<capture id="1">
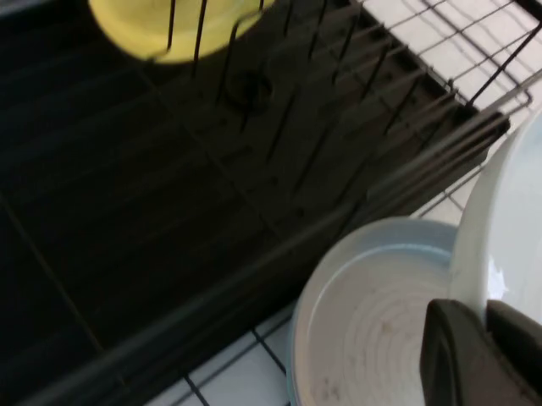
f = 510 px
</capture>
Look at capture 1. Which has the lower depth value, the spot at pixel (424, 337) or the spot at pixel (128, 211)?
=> spot at pixel (424, 337)
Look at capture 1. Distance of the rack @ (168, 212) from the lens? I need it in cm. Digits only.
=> 34.9
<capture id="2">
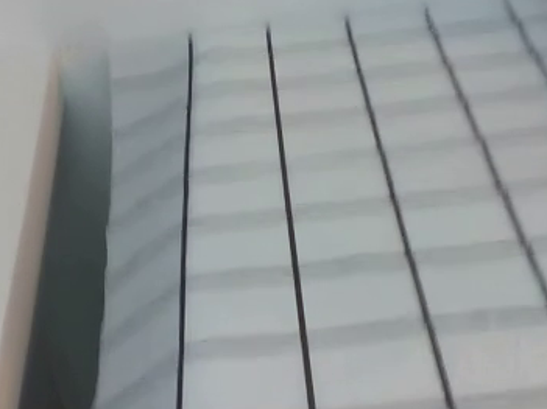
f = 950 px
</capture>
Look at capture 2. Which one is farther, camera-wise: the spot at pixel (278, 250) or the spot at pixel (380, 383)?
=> spot at pixel (278, 250)
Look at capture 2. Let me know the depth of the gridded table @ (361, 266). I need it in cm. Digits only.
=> 42.5
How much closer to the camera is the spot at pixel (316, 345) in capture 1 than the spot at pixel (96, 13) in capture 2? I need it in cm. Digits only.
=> 29.1
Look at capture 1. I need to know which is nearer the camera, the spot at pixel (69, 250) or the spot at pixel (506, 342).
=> spot at pixel (506, 342)
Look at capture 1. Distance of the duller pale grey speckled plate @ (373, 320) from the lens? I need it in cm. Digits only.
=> 33.2
